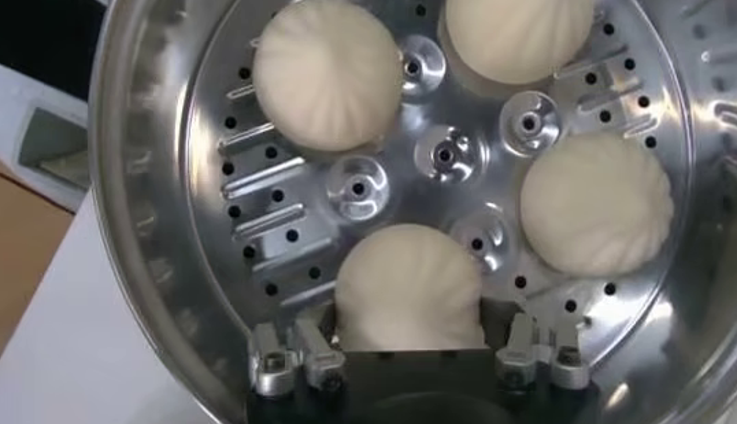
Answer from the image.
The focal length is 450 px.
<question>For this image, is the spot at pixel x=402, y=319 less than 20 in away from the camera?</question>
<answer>yes</answer>
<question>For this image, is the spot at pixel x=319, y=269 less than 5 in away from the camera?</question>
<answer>no</answer>
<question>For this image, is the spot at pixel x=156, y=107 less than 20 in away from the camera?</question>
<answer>yes</answer>
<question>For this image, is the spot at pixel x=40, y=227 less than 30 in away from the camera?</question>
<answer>no</answer>
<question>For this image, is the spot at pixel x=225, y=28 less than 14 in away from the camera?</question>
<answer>yes</answer>
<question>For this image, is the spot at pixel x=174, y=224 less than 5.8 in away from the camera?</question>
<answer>no</answer>
